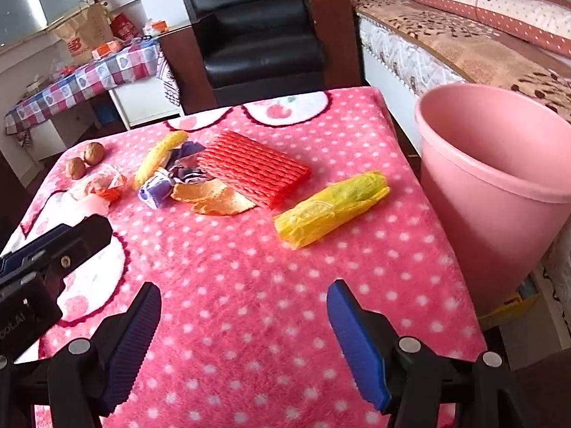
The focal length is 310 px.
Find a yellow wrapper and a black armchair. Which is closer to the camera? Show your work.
Yellow wrapper: pixel (334, 206), depth ≈ 22.2 cm
Black armchair: pixel (260, 45), depth ≈ 130.1 cm
Compare the depths: 22.2 < 130.1
Closer: yellow wrapper
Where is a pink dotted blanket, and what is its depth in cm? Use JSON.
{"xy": [246, 413], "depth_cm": 14.5}
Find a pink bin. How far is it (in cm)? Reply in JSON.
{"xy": [499, 195], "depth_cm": 18.2}
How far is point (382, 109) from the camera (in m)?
0.355
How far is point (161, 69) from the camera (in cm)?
136.1
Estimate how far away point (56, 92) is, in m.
1.471
